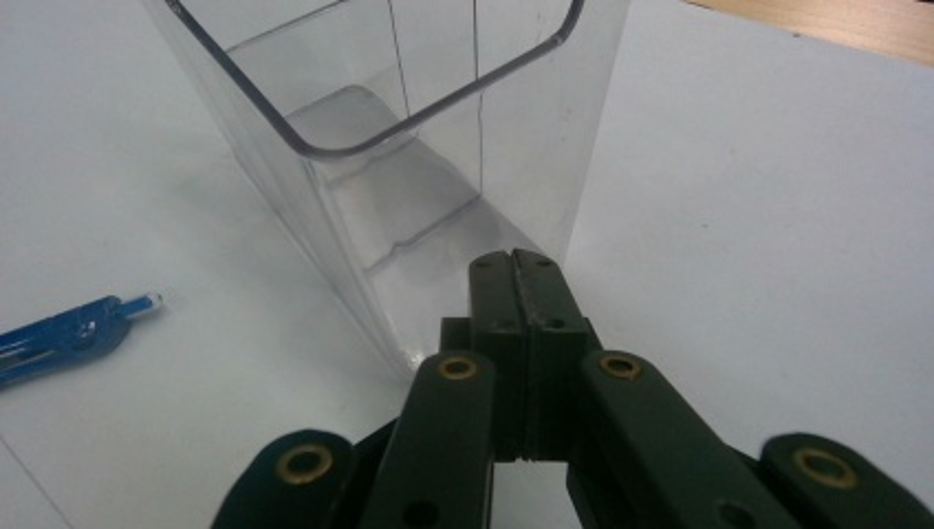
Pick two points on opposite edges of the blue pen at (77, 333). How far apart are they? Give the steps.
Actual size ≈ 1.5 cm
Opposite edges: (70, 312), (86, 360)
Size in pixels = √((86 − 70)² + (360 − 312)²) = 51 px
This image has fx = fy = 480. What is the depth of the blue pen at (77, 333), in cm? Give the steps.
Distance = focal length × actual size / size in pixels = 480 × 1.5 / 51 = 14.1 cm
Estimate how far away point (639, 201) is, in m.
0.164
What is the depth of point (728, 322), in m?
0.138
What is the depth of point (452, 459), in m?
0.054
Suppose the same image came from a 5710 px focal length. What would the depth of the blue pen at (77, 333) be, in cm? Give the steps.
Distance = focal length × actual size / size in pixels = 5710 × 1.5 / 51 = 167.9 cm
